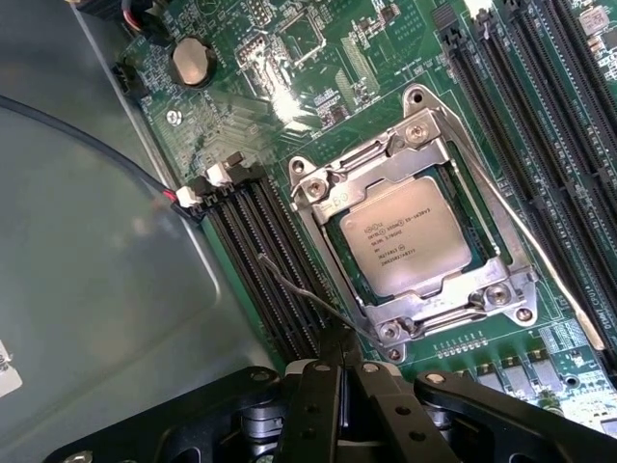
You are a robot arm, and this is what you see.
Toward the green motherboard at pixel (337, 63) in the image: is the thin square silver-topped cpu moved up or down?

Up

Camera stays still; the thin square silver-topped cpu moves. Right or left to be horizontally centred?

Left

Does the thin square silver-topped cpu measure less than 80 mm in width?

Yes

